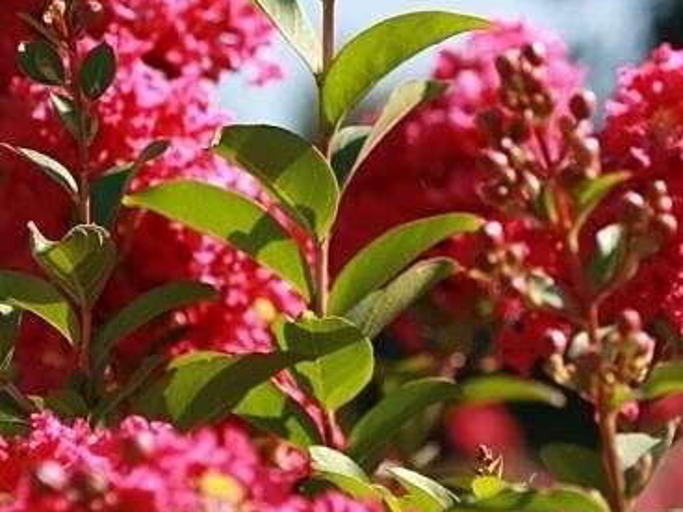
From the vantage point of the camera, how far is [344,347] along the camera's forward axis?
4.97 feet

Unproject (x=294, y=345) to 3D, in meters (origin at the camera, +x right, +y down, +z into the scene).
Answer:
(-0.03, 0.07, 1.51)

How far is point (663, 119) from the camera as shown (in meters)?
1.58

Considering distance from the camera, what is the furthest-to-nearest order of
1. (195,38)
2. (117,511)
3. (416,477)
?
(195,38), (416,477), (117,511)

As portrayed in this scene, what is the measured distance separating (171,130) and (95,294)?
0.71ft

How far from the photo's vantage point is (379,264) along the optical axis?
5.26 feet

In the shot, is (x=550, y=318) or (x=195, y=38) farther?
(x=195, y=38)

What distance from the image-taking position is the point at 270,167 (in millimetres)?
1563

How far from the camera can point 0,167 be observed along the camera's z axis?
1.84 metres

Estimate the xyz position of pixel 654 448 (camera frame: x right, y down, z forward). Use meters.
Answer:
(0.21, 0.13, 1.38)

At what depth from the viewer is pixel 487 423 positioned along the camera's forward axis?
26.6 feet

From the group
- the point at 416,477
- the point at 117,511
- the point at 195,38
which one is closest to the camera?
the point at 117,511

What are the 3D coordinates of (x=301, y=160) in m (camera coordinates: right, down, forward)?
(-0.03, -0.07, 1.56)

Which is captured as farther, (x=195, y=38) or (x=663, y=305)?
(x=195, y=38)

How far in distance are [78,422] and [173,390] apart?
0.11 meters

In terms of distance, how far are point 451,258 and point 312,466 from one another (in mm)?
264

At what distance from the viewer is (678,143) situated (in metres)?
1.56

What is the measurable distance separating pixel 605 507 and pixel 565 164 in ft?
0.71

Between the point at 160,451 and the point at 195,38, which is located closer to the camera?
the point at 160,451

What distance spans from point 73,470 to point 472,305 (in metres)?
0.78

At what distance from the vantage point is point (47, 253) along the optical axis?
154 cm

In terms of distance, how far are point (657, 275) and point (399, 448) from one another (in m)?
0.45

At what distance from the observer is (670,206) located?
4.78 feet
